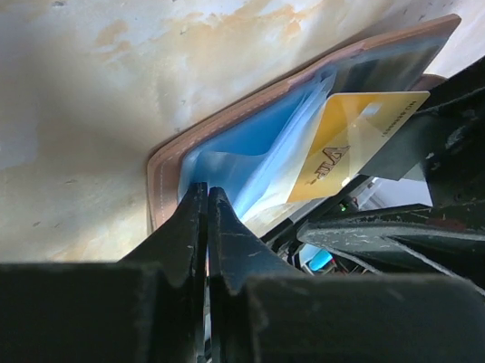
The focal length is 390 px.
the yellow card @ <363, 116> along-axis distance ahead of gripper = 4 centimetres
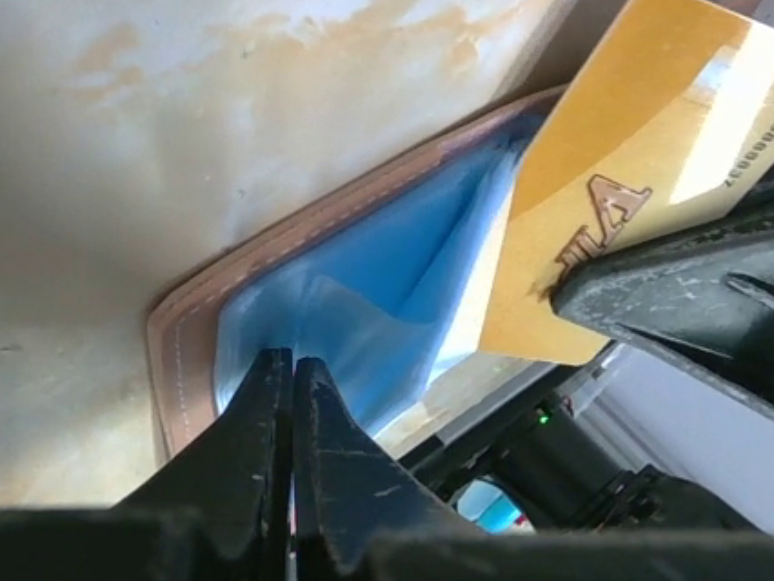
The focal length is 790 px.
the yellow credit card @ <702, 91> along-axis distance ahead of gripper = 3 centimetres
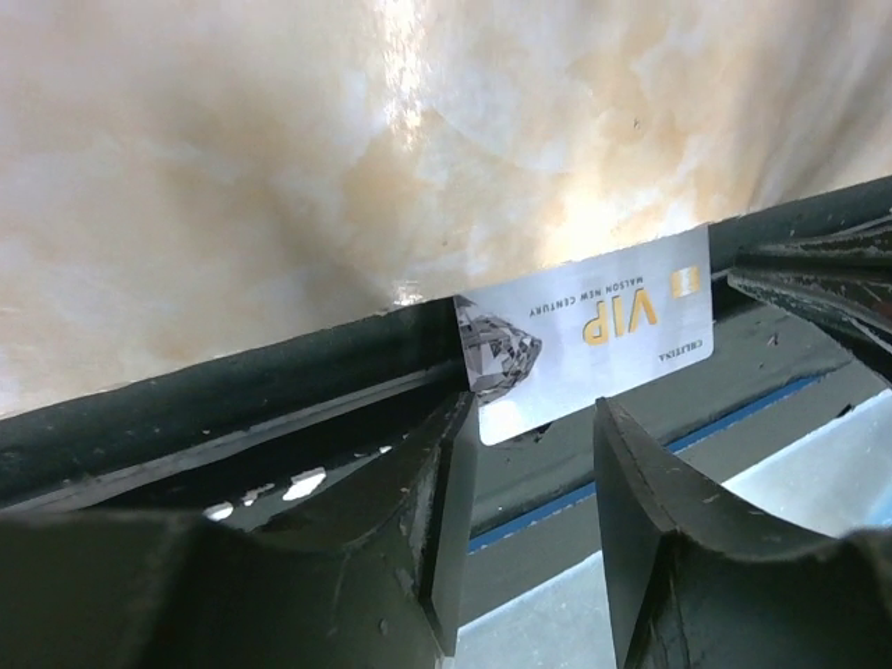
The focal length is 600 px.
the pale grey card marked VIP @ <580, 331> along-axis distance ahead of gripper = 3 centimetres
